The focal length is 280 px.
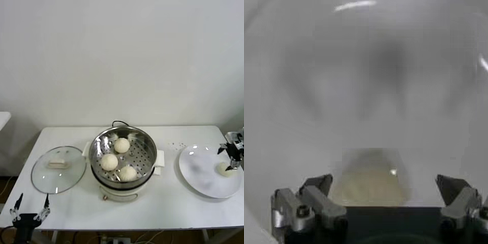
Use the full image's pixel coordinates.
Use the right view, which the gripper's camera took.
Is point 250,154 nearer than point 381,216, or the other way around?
point 381,216

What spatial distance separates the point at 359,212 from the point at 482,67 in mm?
229

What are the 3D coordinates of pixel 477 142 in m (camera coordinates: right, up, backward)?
(0.129, -0.023, -0.320)

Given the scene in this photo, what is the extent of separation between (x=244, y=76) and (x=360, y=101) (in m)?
0.119

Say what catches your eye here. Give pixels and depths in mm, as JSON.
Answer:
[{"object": "bun", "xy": [370, 177], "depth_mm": 280}]

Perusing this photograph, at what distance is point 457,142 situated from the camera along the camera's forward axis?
0.318 m

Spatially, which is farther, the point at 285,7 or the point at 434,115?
the point at 434,115

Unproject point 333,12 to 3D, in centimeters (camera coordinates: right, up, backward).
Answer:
(-3.3, 11.3, -29.0)

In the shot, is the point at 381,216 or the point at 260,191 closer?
the point at 381,216

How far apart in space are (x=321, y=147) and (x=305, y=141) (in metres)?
0.018

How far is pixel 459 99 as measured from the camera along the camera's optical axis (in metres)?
0.315

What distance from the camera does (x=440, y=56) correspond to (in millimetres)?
309

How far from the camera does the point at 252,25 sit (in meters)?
0.270

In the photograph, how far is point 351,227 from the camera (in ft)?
0.494

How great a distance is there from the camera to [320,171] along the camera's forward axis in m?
0.302

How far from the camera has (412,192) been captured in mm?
315

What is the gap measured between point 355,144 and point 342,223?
0.159 metres

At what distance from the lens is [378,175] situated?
0.287 m
